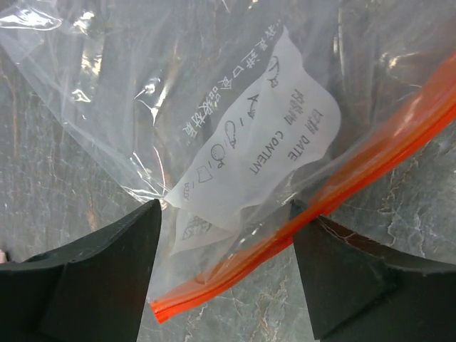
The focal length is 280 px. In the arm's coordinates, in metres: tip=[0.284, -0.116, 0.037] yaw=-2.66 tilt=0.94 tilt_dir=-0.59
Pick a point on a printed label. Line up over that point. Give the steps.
Printed label: pixel (281, 126)
Going straight down, the gripper lands at: (246, 196)
Error right in the picture: about 0.023 m
Error up in the picture: about 0.041 m
Picture right, in the arm's axes = (cos(yaw), sin(yaw)) = (cos(-2.66), sin(-2.66)) = (-0.886, -0.463)
Picture up, in the arm's axes = (-sin(yaw), cos(yaw)) = (0.463, -0.886)
Move = error right * picture right + error up * picture up = 0.023 * (-0.886, -0.463) + 0.041 * (0.463, -0.886) = (-0.001, -0.047) m
New position = tip + move = (0.284, -0.116) + (-0.001, -0.047) = (0.283, -0.163) m
Distance to move = sqrt((-0.001)^2 + (-0.047)^2) = 0.047 m
Lined up already (within 0.02 m)? 0.047 >= 0.02, so no
